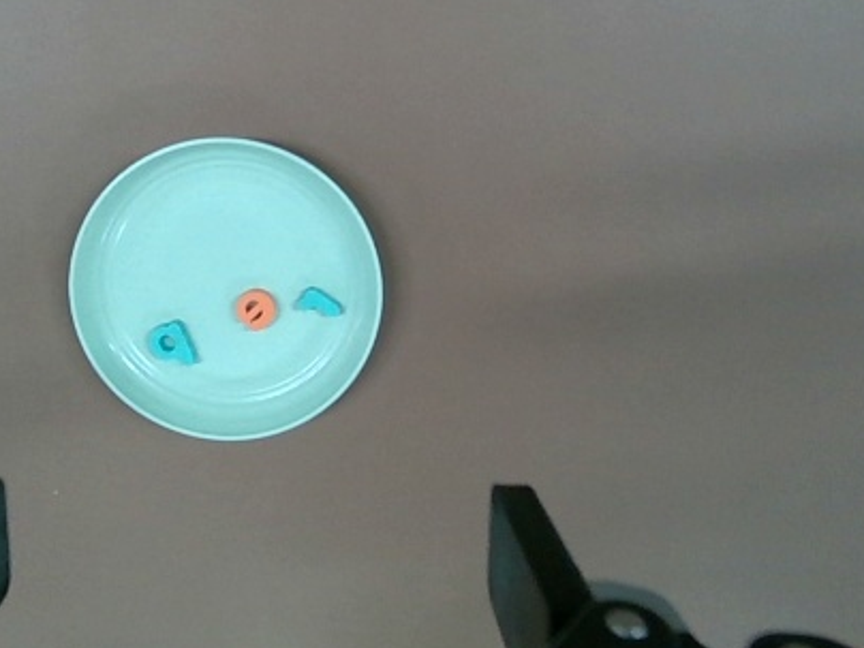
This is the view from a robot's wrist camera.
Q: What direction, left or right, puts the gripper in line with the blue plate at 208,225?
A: left
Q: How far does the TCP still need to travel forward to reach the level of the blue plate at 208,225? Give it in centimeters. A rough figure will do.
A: 37 cm
